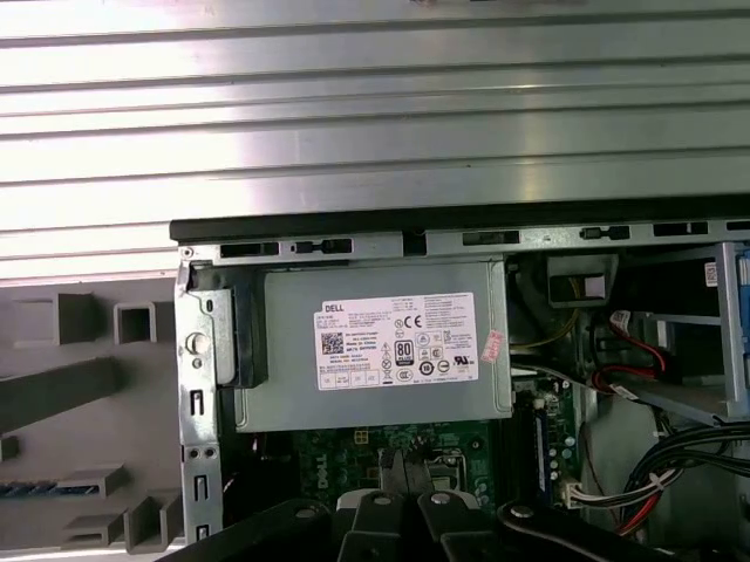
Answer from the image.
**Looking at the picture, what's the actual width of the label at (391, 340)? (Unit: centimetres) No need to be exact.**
4 centimetres

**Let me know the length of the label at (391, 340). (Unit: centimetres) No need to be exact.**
8 centimetres

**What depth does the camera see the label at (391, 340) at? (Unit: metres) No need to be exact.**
0.22 metres

